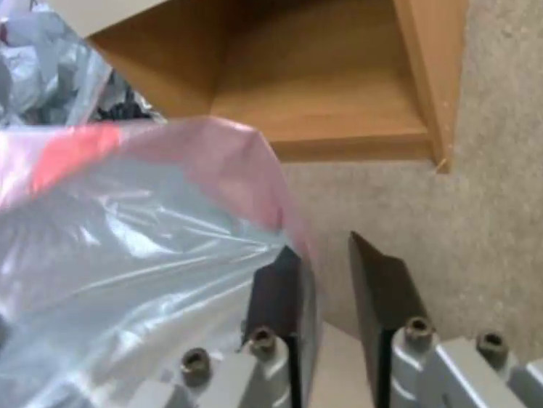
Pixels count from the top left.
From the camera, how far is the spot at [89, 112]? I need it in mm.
about 862 millimetres

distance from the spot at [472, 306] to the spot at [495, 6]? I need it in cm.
about 32.2 centimetres

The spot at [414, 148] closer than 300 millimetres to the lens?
no

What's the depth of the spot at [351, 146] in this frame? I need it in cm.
about 48.5 centimetres

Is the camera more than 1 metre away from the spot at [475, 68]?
no

